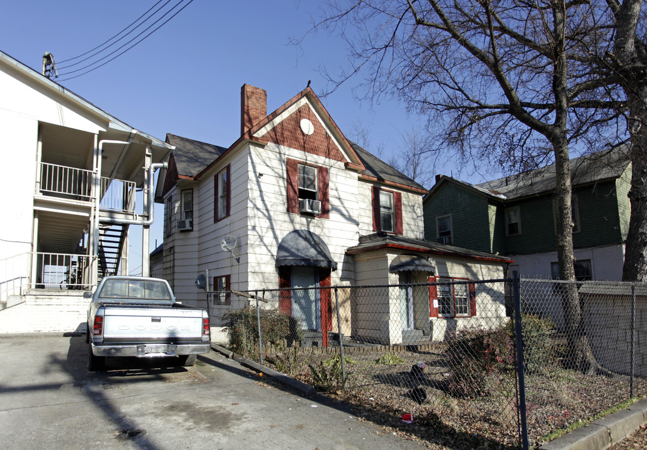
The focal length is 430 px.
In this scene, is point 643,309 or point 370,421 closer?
point 370,421

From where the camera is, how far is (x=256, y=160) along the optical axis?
1321 centimetres

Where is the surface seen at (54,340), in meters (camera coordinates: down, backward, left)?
(2.87, -10.72, 6.71)

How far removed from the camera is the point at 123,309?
704 cm

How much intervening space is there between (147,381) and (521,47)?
11.6 metres

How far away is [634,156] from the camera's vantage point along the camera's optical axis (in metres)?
10.8

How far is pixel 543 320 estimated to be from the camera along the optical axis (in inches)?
315

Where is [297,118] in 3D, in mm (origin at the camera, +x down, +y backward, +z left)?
(-3584, -14469, 862)

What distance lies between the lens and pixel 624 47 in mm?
10805

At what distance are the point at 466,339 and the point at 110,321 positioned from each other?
19.2 ft

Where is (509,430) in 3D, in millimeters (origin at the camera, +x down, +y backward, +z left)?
(2405, -5039, -2174)

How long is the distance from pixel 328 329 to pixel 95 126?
9794mm

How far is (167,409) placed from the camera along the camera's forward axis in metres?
5.65

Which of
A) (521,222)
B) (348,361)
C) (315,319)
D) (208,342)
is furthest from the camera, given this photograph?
(521,222)

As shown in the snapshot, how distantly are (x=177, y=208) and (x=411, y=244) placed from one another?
883cm

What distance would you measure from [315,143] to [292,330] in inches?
264

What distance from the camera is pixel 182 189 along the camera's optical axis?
54.3ft

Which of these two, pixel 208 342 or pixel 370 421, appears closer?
pixel 370 421

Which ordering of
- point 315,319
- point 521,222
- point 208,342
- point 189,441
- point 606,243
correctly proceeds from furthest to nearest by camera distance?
point 521,222 → point 606,243 → point 315,319 → point 208,342 → point 189,441

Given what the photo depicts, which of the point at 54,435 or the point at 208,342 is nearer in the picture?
the point at 54,435

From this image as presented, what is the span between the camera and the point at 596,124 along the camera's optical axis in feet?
37.8

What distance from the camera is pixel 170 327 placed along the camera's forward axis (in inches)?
292

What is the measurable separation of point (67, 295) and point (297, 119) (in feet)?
28.5
